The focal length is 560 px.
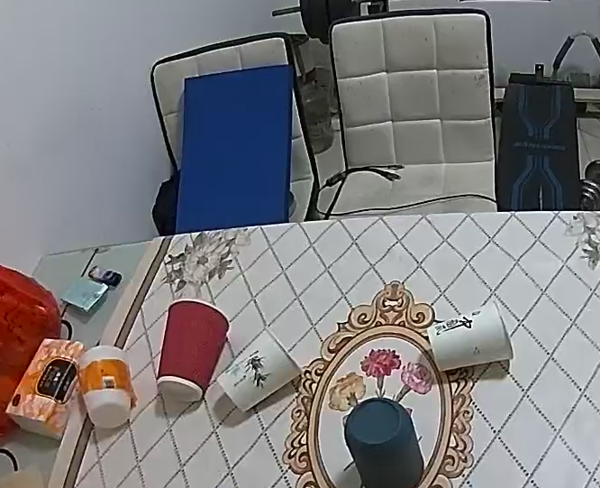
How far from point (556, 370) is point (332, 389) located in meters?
0.268

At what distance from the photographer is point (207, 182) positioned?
1395 millimetres

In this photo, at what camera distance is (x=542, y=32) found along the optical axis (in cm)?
211.9

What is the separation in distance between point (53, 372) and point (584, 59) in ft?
7.550

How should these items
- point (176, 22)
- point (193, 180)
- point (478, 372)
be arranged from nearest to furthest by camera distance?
point (478, 372) → point (193, 180) → point (176, 22)

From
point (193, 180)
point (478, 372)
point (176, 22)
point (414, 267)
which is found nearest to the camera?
point (478, 372)

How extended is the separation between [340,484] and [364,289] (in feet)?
0.939

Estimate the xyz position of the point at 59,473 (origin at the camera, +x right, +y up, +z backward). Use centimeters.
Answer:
(-35.1, -28.5, -67.5)

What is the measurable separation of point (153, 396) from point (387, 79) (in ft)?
3.209

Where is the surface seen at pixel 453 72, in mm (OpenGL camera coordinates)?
(355, 435, -1309)

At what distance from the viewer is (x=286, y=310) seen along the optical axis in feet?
2.529

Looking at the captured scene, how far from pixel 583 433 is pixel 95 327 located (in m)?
0.736

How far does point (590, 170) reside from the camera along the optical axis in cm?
180.2

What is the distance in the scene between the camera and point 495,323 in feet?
1.906

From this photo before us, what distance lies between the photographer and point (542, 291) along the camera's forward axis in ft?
2.215

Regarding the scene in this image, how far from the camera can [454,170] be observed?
1415mm

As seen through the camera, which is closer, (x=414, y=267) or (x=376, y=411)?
(x=376, y=411)

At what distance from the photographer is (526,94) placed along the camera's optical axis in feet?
6.699

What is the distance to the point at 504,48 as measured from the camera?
221.4 cm

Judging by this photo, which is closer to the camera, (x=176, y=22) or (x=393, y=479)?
(x=393, y=479)

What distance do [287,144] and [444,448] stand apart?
942 mm

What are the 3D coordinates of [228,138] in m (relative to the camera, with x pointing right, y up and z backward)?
(-0.188, 0.265, -1.388)
